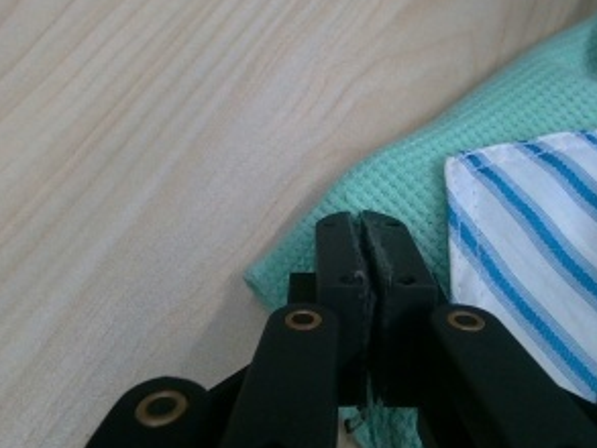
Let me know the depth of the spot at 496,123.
0.109 metres

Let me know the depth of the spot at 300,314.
0.073 metres

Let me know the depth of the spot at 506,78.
0.120 metres

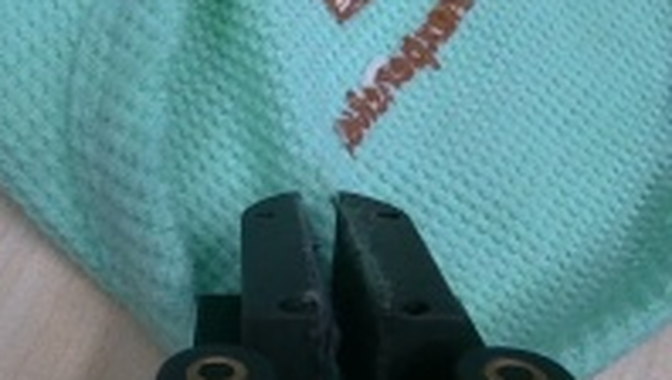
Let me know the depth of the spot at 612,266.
0.112 metres

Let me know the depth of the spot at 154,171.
0.092 metres

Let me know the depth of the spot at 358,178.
0.103 metres

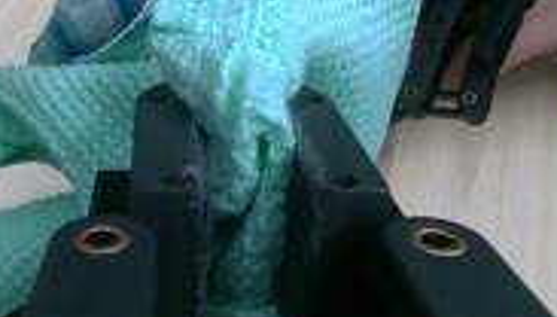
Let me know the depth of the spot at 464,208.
0.318 metres

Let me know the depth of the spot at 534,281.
0.309 metres

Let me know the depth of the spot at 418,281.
0.069 metres

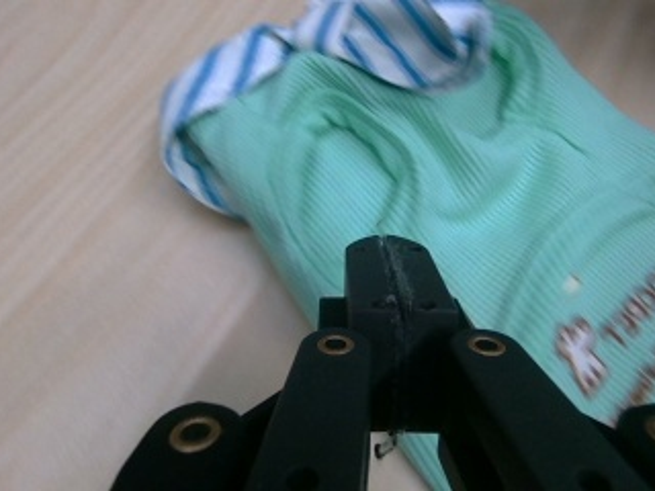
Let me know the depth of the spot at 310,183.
0.161 metres

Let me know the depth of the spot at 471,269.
0.161 metres

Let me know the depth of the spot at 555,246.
0.167 metres

